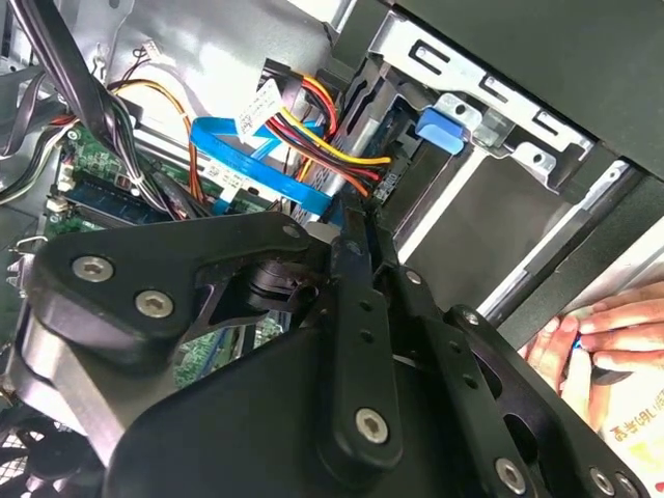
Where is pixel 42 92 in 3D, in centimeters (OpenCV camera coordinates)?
(-16.2, -8.7, 22.9)

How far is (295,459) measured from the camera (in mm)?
60

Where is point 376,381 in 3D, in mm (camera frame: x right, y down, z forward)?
(8, 23, 71)

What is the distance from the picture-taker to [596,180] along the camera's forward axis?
0.464ft

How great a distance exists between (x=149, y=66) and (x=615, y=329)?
43.6cm

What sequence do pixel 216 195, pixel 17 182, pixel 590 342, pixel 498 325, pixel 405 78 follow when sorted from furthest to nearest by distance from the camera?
pixel 590 342 > pixel 17 182 > pixel 216 195 > pixel 498 325 > pixel 405 78

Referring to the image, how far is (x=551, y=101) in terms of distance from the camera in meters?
0.12

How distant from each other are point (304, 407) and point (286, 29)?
25.7 cm

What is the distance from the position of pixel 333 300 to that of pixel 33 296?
0.178ft

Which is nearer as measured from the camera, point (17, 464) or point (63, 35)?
point (63, 35)

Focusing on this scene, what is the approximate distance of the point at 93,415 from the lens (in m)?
0.06

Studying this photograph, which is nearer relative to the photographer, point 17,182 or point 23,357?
point 23,357

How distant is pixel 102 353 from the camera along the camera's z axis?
66mm

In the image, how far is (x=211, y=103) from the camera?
286mm

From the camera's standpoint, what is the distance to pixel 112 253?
74mm

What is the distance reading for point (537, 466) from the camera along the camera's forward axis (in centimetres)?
8.8

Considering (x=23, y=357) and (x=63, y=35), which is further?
(x=63, y=35)

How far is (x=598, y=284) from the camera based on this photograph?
39.2 cm

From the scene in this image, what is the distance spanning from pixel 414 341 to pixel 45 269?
7.7 cm

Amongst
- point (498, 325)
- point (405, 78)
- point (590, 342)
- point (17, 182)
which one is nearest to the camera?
point (405, 78)

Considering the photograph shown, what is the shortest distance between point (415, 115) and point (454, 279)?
4.25 inches

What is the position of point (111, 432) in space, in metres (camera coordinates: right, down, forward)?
(-0.033, 0.028, 0.062)

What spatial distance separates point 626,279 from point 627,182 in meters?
0.31
